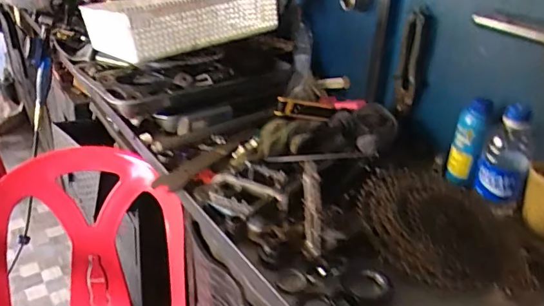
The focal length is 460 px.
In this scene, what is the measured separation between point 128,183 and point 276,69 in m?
0.387

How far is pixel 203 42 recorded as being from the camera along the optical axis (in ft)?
2.698

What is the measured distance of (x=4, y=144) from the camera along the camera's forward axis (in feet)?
8.212

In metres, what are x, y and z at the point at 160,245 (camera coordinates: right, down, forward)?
(-0.284, 0.237, 1.182)

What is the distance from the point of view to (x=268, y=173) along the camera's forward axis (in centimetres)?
69.0

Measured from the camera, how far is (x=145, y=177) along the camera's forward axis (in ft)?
3.124

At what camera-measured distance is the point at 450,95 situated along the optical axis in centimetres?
72.6

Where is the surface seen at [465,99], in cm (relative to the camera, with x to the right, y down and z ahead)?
(29.4, -8.2, 70.3)

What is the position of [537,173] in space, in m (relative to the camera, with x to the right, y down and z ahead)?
(0.347, 0.027, 0.604)

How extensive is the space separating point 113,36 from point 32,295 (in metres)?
1.185

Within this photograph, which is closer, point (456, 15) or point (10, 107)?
point (456, 15)

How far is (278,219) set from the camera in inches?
24.08

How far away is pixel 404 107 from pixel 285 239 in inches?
13.94

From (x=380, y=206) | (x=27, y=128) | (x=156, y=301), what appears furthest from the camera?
(x=27, y=128)

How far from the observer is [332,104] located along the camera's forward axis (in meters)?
0.912

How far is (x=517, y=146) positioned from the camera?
2.067ft

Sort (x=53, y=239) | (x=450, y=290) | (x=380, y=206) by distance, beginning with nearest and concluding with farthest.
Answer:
1. (x=450, y=290)
2. (x=380, y=206)
3. (x=53, y=239)

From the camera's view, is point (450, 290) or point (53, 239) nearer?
point (450, 290)

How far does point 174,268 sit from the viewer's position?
100.9 cm

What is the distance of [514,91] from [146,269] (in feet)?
3.108

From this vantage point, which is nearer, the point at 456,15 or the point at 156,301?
the point at 456,15

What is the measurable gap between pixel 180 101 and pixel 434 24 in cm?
44.4

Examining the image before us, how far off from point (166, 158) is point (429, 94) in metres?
0.445
